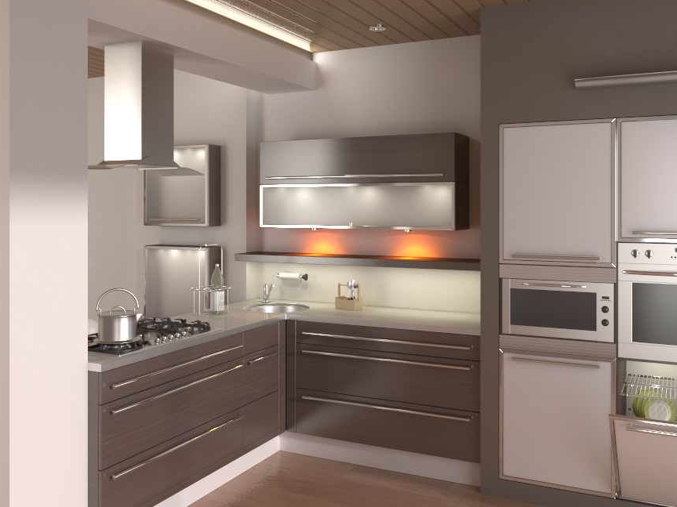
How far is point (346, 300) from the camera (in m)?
4.636
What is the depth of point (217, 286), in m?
4.407
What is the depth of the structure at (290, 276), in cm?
502.9
